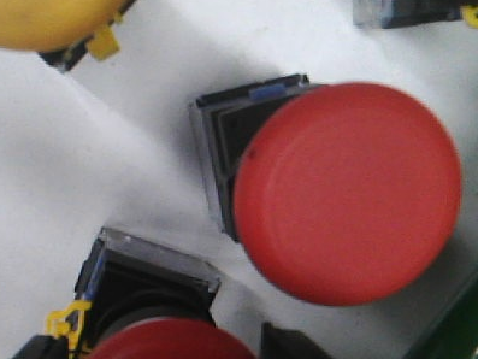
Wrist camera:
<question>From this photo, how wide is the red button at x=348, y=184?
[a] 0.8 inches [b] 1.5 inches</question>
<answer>[b]</answer>
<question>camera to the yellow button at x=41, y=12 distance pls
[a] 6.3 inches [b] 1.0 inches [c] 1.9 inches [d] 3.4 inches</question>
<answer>[d]</answer>
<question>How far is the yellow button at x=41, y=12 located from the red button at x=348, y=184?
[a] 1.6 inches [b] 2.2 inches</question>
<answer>[b]</answer>
